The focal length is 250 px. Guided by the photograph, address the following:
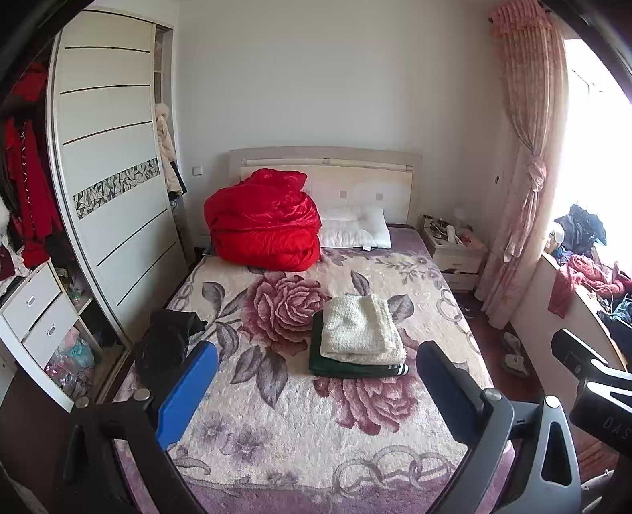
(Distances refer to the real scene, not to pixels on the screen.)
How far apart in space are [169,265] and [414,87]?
2221 millimetres

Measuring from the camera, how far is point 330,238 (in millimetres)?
1512

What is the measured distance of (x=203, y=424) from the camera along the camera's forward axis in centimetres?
58.3

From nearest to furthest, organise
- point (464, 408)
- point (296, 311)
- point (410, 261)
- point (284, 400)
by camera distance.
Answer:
1. point (464, 408)
2. point (284, 400)
3. point (296, 311)
4. point (410, 261)

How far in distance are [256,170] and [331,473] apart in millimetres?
1595

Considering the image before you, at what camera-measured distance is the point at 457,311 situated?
999mm

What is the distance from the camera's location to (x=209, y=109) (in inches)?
59.08

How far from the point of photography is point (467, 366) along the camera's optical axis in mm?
749

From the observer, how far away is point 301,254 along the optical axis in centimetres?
127.8

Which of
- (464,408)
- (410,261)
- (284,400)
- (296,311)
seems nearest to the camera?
(464,408)

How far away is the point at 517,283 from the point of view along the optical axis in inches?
47.07

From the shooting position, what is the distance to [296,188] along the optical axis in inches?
56.17

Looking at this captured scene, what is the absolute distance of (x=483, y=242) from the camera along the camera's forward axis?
1701 millimetres

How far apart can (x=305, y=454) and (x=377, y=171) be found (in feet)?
5.375

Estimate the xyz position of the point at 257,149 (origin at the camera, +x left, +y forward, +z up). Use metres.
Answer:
(0.414, 1.611, 0.767)

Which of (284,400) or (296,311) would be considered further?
(296,311)

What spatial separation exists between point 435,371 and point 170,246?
2.018 m

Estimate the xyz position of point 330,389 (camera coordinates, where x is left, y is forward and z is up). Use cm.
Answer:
(-4.8, 70.0, -41.8)

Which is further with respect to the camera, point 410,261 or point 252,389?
point 410,261

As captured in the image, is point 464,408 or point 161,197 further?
point 161,197

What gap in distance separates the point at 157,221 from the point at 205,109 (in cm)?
92.2

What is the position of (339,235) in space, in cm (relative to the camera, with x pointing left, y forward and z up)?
(-14.8, 152.5, 13.2)

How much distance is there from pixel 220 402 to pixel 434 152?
6.194 ft
